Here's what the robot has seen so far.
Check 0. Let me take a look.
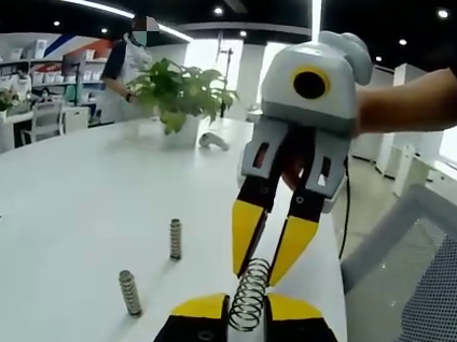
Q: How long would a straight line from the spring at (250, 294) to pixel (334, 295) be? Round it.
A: It comes to 0.2 m.
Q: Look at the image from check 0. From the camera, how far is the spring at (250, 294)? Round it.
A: Its depth is about 0.1 m.
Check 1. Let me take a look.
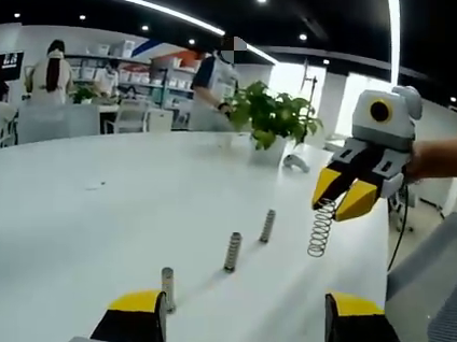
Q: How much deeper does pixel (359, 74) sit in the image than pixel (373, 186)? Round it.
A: Around 4.0 m deeper.
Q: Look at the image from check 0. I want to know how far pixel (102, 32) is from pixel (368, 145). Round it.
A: Roughly 6.6 m.
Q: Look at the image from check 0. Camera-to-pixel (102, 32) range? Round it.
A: Somewhere near 3.9 m.
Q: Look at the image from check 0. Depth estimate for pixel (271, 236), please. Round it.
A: Roughly 0.3 m from the viewpoint.
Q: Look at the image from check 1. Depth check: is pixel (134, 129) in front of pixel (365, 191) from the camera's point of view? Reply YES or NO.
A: NO.
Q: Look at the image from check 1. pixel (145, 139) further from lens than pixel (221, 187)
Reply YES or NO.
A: YES.
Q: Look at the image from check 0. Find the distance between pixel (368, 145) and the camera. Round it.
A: About 4.5 m from the camera.
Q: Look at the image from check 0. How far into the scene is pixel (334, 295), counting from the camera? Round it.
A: 0.2 m from the camera.
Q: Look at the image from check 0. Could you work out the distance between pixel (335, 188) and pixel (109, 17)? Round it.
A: Somewhere around 5.6 m.
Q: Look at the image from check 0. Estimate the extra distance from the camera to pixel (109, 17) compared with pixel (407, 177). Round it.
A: 0.8 m behind.
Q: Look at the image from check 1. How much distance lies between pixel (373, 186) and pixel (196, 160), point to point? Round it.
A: Best guess: 0.7 m.
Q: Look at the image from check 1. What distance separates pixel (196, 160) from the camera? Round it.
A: That's 0.8 m.
